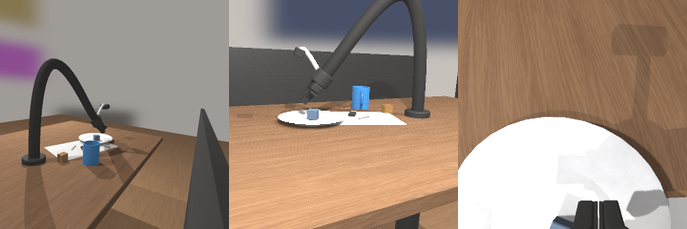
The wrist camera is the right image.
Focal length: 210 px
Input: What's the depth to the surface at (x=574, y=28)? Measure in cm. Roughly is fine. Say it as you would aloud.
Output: twenty-four centimetres
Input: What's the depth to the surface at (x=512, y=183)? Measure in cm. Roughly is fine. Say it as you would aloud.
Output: eighteen centimetres
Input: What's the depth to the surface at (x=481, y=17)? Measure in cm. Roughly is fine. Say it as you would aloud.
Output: twenty-six centimetres
